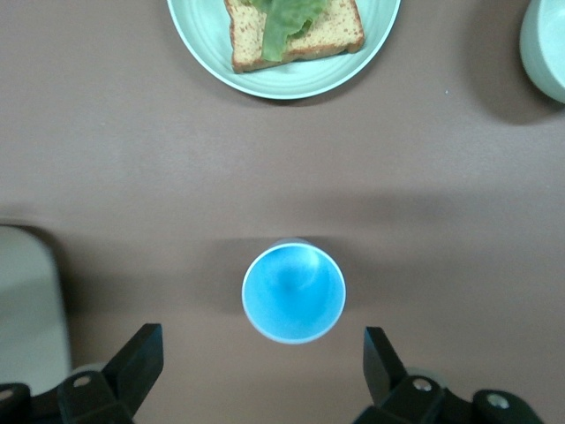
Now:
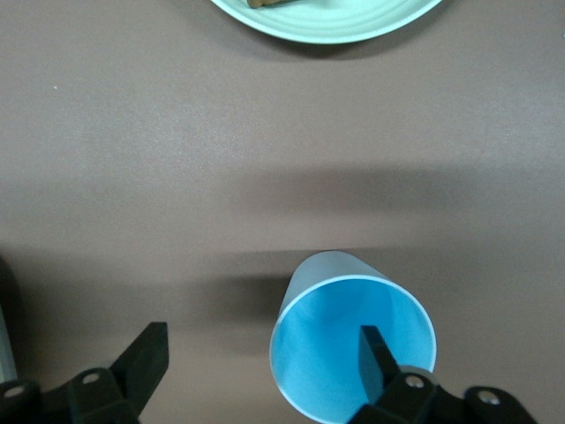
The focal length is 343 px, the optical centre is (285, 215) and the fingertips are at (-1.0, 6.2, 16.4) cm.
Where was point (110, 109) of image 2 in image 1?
[139, 139]
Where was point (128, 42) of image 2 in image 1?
[152, 94]
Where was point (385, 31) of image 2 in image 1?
[324, 90]
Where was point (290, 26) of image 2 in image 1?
[261, 86]
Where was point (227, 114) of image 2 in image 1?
[219, 142]
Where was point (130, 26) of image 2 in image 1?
[154, 83]
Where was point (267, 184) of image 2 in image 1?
[247, 190]
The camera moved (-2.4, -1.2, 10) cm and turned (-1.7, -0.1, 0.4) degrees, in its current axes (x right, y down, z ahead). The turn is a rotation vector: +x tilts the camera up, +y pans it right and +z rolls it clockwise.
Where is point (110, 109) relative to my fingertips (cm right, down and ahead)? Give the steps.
Match in image 1: (139, 139)
Lens distortion: small
Without the rotation = (139, 139) rotated by (1.7, 0.1, -0.4) degrees = (138, 129)
Parallax in x = 138 − 110 = 28 px
Pixels from centre = 138 − 285 = -147 px
Depth = (focal length × move right − pixels from centre × move ahead) ÷ parallax = (343 × (-2.4) − (-147) × 10) ÷ 28 = (-823.2 − (-1470)) ÷ 28 = 646.8 ÷ 28 = 23.1 cm
Right of the camera = (x − centre x) × depth ÷ focal length = (110 − 285) × 23.1 ÷ 343 = -11.8 cm
Down from the camera = (y − centre y) × depth ÷ focal length = (109 − 215) × 23.1 ÷ 343 = -7.1 cm
Offset = (right, down, depth) − fingertips = (-11.8, -7.1, 23.1) − (-1.0, 6.2, 16.4) = (-10.8, -13.3, 6.7) cm
Between the fingers? no
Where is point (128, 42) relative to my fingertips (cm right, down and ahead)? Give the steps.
Match in image 1: (152, 94)
Lens distortion: small
Without the rotation = (152, 94) rotated by (1.7, 0.1, -0.4) degrees = (150, 83)
Parallax in y = 83 − 42 = 41 px
Pixels from centre = 83 − 215 = -132 px
Depth = (focal length × move down − pixels from centre × move ahead) ÷ parallax = (343 × (-1.2) − (-132) × 10) ÷ 41 = (-411.6 − (-1320)) ÷ 41 = 908.4 ÷ 41 = 22.2 cm
Right of the camera ≈ -10.2 cm
Down from the camera ≈ -11.4 cm
Offset = (right, down, depth) − fingertips = (-10.2, -11.4, 22.2) − (-1.0, 6.2, 16.4) = (-9.2, -17.6, 5.8) cm
Between the fingers? no
